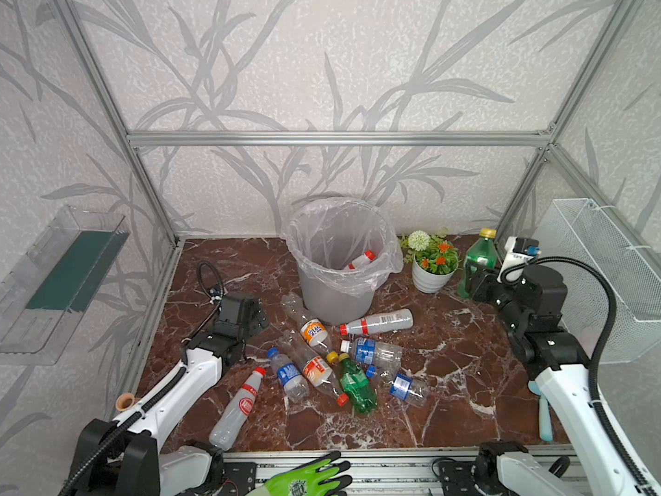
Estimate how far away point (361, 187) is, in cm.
112.3
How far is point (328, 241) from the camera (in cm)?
102.4
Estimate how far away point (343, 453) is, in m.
0.80
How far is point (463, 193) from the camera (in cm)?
114.3
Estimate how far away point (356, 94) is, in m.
0.89
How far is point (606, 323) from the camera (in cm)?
52.4
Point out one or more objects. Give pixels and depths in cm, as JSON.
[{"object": "small bottle blue cap", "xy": [290, 377], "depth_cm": 85.4}, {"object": "white pot artificial flowers", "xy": [435, 260], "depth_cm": 97.3}, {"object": "clear plastic bin liner", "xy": [347, 246], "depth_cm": 102.3}, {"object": "green black work glove", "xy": [316, 486], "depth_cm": 73.2}, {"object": "green soda bottle", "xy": [355, 380], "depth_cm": 86.2}]
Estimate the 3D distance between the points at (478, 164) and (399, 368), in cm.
66.6
